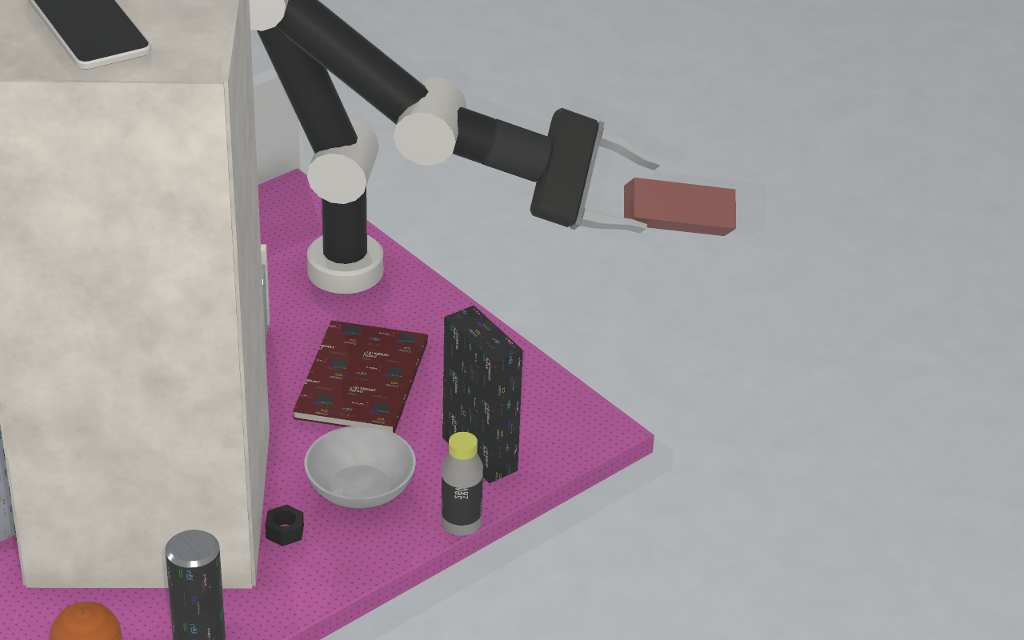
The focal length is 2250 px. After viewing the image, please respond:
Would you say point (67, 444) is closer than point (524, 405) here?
Yes

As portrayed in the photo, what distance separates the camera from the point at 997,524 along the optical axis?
3.858 meters

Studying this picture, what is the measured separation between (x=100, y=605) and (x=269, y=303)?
0.547m

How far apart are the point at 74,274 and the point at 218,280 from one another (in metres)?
0.134

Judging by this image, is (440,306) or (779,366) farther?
(779,366)

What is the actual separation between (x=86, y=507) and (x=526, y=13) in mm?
3068

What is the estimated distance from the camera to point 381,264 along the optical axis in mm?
2768

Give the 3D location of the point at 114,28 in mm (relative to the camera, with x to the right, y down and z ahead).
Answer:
(-359, -263, 2029)

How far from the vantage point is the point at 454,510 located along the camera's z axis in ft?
7.898

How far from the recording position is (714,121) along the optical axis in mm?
4838

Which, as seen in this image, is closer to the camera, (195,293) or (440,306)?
(195,293)

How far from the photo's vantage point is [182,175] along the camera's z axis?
6.672 feet

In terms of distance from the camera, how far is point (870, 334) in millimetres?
4265

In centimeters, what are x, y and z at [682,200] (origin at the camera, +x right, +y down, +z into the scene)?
(20.1, -14.1, 265.0)

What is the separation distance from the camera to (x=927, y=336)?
13.996 feet

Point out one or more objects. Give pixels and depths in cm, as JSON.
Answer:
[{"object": "block", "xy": [681, 206], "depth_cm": 264.8}, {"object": "can", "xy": [195, 586], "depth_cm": 220.9}]

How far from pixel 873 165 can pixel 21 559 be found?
2770 mm

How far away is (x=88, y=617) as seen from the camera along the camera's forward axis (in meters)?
2.226
